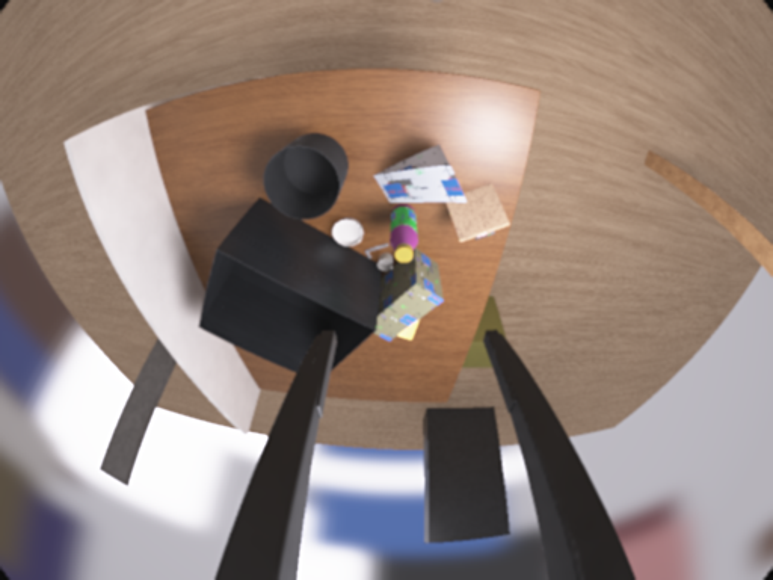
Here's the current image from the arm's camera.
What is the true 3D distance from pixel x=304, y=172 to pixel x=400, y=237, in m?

0.236

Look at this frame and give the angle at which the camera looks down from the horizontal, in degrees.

48

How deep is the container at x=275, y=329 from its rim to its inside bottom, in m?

0.195

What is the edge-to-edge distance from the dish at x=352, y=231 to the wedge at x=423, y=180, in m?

0.079

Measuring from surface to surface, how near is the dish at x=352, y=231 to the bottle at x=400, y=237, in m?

0.065

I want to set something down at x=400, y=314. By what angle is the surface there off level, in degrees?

0

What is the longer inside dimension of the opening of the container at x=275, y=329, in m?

0.315

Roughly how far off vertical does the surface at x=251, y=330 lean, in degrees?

0

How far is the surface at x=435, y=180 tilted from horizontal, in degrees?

42

